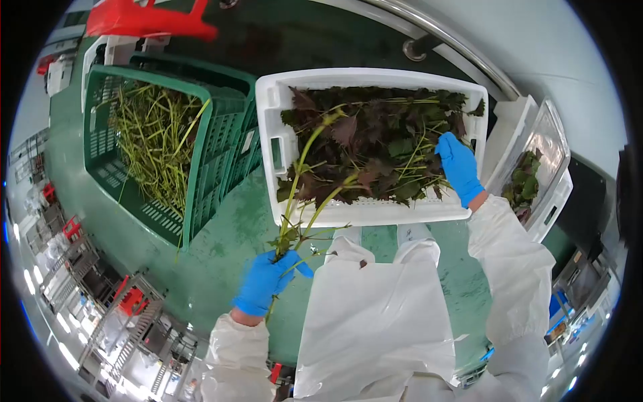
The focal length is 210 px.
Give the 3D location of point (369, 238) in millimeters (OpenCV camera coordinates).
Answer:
(260, 216, 1030)

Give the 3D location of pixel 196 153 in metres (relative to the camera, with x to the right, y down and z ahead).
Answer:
(-0.228, -0.080, 0.325)

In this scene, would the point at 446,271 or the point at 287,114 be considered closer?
the point at 287,114

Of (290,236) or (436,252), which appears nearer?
(290,236)

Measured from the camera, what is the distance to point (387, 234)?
102.4cm

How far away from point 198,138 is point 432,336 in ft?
2.114

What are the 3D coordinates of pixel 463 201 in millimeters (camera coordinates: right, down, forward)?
(266, 7, 312)

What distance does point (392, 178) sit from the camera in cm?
57.1

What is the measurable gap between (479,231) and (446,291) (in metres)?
1.311

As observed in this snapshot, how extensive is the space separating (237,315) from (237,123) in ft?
1.396

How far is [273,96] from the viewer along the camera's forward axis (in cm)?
42.4

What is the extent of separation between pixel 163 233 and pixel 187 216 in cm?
16.8

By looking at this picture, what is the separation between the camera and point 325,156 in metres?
0.576

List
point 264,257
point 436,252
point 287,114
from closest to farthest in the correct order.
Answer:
point 264,257, point 287,114, point 436,252

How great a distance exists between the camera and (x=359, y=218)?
1.796ft

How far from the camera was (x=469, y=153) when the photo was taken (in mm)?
292

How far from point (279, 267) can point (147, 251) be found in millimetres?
1961

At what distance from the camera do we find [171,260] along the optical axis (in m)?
1.351

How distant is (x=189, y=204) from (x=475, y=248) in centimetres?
56.9

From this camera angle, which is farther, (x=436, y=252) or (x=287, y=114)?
(x=436, y=252)

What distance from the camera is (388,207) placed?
56.3cm

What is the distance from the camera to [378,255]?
1.089 metres

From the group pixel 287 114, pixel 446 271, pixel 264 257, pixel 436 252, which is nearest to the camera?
pixel 264 257
